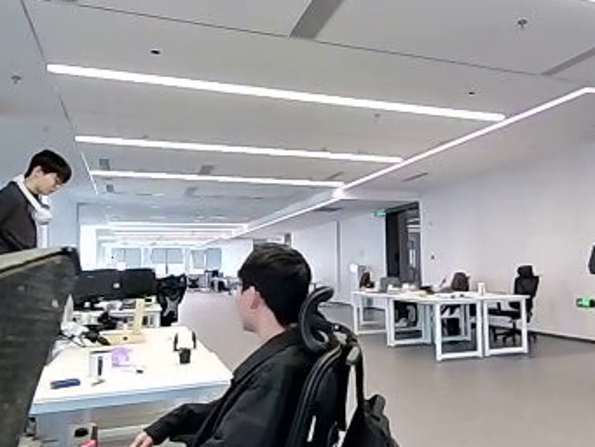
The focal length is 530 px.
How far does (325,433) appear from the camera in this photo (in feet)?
3.345

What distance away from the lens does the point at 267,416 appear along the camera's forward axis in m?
1.014

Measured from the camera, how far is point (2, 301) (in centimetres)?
7.6

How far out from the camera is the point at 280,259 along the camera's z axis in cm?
135.4

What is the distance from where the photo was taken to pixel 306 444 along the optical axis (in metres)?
1.005

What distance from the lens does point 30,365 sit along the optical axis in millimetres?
85
